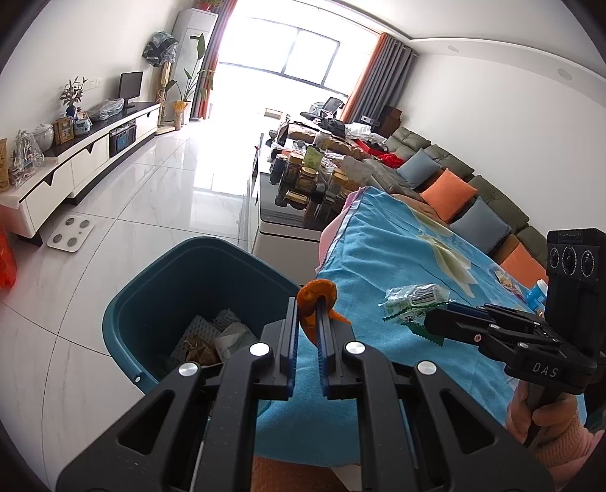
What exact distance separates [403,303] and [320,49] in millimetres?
5006

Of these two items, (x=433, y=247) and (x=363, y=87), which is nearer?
(x=433, y=247)

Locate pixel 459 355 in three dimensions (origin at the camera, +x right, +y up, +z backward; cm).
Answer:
(17.3, -12.5, -19.6)

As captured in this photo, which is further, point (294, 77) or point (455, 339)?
point (294, 77)

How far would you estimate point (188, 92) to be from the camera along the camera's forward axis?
2.28m

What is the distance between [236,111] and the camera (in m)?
3.81

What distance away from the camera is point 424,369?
61 mm

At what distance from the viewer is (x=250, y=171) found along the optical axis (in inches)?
80.61

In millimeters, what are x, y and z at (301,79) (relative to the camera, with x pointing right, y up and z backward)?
(-74, 3228, -3763)

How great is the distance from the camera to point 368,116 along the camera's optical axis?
316.5cm

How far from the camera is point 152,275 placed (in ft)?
0.69

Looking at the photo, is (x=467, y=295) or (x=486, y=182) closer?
(x=467, y=295)

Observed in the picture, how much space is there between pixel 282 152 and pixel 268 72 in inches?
142.18

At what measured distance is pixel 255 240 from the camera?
902 mm

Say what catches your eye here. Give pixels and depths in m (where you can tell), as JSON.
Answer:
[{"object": "clear green wrapper", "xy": [413, 299]}, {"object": "blue cloth", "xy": [398, 246], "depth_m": 0.317}, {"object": "teal bin", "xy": [152, 299], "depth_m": 0.215}, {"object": "orange peel", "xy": [316, 288], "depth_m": 0.106}]

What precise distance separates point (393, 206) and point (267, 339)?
42.3 centimetres

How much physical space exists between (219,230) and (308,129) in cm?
158.3

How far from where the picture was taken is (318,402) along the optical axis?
0.424ft
